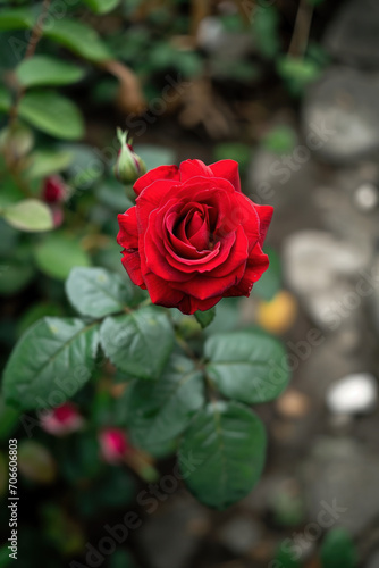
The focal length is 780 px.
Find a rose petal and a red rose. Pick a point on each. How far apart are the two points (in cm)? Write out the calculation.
Rose petal: at (251, 273), depth ≈ 37.1 cm
Red rose: at (193, 235), depth ≈ 36.2 cm
Offset across the image ≈ 3.3 cm
Depth offset = 37.1 − 36.2 = 0.9 cm
Distance = √(offset across the image² + depth offset²) = √(3.3² + 0.9²) = 3.4 cm
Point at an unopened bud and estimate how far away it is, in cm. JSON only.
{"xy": [127, 161], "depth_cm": 42.6}
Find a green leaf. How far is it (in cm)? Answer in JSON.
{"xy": [222, 453], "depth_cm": 45.2}
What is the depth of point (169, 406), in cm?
46.4
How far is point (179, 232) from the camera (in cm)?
36.1
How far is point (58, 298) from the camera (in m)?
0.63
